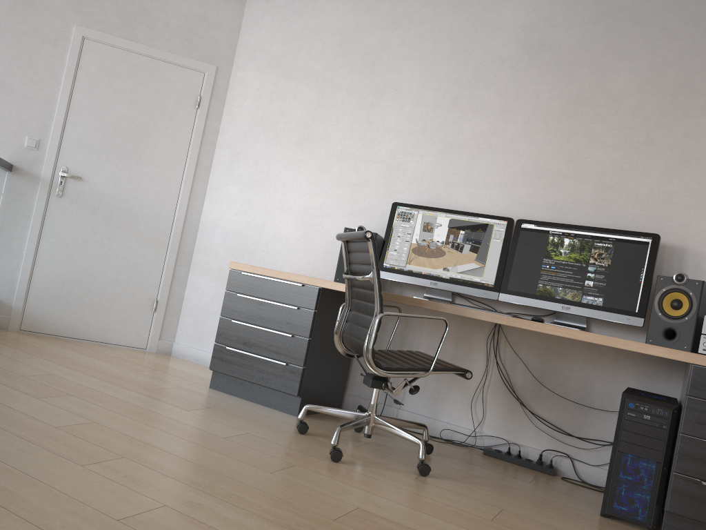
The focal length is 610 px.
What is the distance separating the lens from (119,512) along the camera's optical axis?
1691 millimetres

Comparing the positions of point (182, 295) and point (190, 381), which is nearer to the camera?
point (190, 381)

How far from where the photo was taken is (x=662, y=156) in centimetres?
314

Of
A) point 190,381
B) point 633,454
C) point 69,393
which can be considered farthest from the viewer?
point 190,381

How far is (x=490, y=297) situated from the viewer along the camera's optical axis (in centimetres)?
330

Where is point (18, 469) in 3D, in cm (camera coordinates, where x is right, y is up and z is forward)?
(-101, -62, 184)

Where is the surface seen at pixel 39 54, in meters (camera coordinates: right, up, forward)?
(-2.12, 1.42, 4.14)

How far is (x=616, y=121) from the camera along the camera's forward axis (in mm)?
3259

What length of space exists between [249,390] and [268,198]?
1410 millimetres

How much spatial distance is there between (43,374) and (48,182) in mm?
1630

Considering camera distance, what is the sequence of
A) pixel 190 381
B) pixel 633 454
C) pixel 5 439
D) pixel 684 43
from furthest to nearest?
pixel 190 381
pixel 684 43
pixel 633 454
pixel 5 439

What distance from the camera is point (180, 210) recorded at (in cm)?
443

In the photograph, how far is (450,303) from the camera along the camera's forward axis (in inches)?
122

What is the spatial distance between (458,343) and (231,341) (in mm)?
1298

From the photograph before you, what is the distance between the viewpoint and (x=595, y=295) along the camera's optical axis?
3.04 m

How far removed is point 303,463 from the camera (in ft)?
8.12

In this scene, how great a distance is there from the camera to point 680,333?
2.75 metres

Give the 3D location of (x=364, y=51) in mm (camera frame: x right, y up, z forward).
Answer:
(75, 1405, 4027)

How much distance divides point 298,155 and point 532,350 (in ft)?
6.53

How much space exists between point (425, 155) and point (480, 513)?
84.6 inches

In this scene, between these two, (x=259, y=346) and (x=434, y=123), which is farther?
(x=434, y=123)

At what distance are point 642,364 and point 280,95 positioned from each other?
9.40 ft

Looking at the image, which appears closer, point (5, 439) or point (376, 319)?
point (5, 439)
